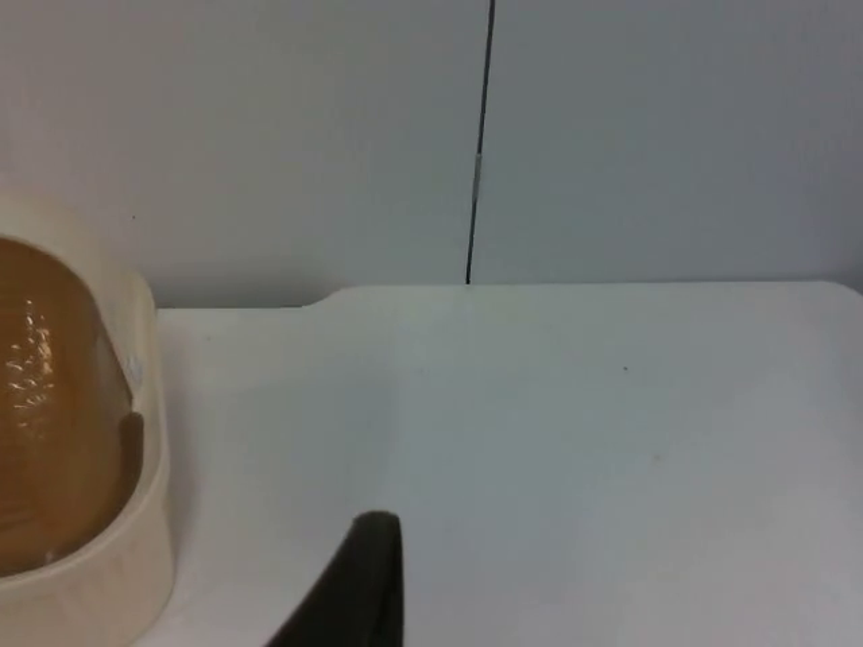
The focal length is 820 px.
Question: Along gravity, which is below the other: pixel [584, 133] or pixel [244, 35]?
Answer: Pixel [584, 133]

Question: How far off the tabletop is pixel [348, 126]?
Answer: Roughly 0.176 meters

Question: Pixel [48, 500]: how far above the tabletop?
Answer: Roughly 0.150 meters

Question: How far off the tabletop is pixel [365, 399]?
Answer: Roughly 0.000 meters

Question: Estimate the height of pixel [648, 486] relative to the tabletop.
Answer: Roughly 0.000 meters

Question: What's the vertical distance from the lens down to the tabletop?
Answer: Roughly 0.504 meters

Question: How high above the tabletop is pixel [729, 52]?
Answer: Roughly 0.240 meters

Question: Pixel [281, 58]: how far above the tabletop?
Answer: Roughly 0.233 meters

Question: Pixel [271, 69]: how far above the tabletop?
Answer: Roughly 0.225 meters

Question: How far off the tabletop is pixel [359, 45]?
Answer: Roughly 0.244 meters

